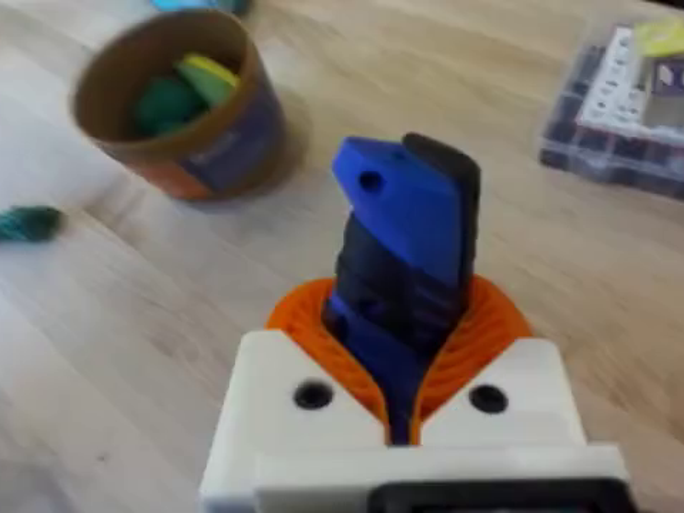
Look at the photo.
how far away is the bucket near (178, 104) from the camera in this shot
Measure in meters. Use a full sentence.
Seen from the camera, the bucket near (178, 104) lies at a depth of 0.431 m.
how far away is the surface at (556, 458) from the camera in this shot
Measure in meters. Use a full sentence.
Seen from the camera, the surface at (556, 458) lies at a depth of 0.097 m.
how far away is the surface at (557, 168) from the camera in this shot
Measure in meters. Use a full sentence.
Seen from the camera, the surface at (557, 168) lies at a depth of 0.367 m.
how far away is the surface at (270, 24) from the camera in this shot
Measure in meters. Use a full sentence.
Seen from the camera, the surface at (270, 24) lies at a depth of 0.503 m.
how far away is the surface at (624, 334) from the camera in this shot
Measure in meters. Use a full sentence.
Seen from the camera, the surface at (624, 334) lies at a depth of 0.309 m.
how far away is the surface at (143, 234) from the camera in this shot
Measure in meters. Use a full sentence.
Seen from the camera, the surface at (143, 234) lies at a depth of 0.434 m.
